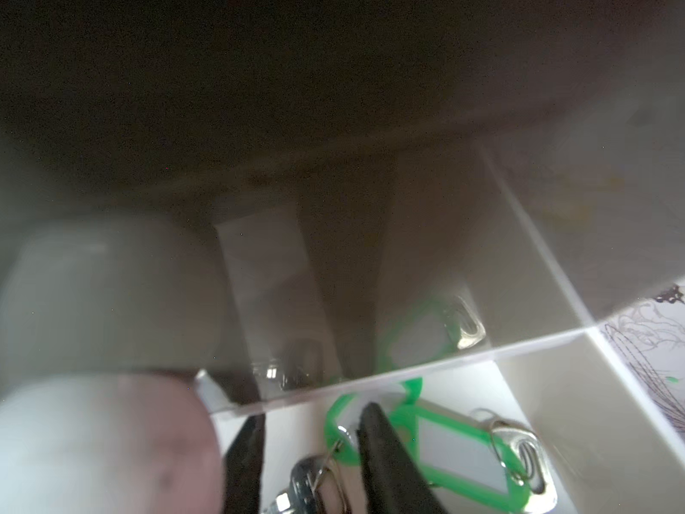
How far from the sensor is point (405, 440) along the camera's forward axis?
0.365 feet

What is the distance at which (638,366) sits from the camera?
20.5cm

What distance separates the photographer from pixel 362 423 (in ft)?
0.30

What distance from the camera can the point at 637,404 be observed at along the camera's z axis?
11.7 centimetres

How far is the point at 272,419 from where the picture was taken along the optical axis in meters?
0.18

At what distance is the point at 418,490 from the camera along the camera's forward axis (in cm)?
6.4

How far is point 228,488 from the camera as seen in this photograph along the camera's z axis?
0.199 ft

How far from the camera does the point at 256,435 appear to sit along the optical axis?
7.7 cm

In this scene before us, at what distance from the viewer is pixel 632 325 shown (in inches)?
8.56
